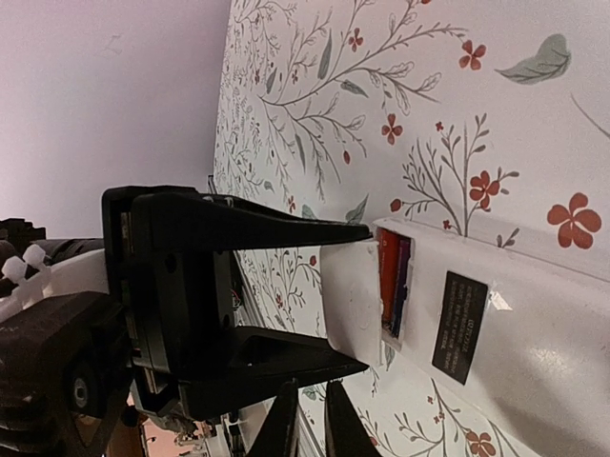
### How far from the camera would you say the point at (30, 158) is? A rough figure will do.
48 cm

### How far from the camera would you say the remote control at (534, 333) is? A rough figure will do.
7 cm

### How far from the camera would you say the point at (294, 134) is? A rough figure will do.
25 cm

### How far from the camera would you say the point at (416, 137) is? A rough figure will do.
13 cm

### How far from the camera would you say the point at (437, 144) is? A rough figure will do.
12 cm

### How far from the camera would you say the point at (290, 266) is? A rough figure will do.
28 cm

